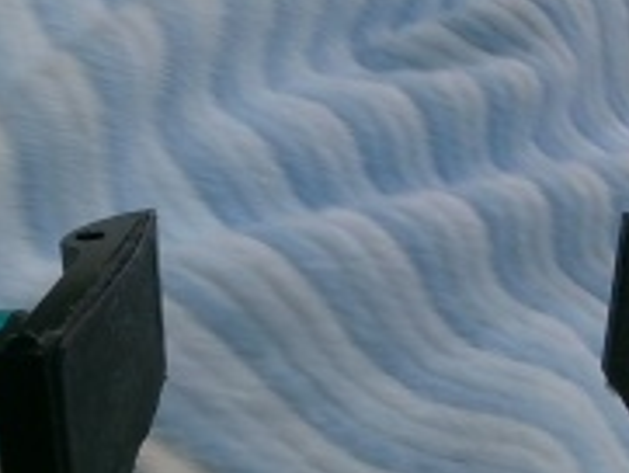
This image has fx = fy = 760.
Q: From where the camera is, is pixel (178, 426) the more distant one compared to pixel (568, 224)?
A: no
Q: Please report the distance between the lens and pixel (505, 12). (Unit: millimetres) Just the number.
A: 218
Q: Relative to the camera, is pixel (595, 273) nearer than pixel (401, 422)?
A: no
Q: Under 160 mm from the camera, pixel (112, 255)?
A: yes
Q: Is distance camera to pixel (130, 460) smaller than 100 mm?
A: yes
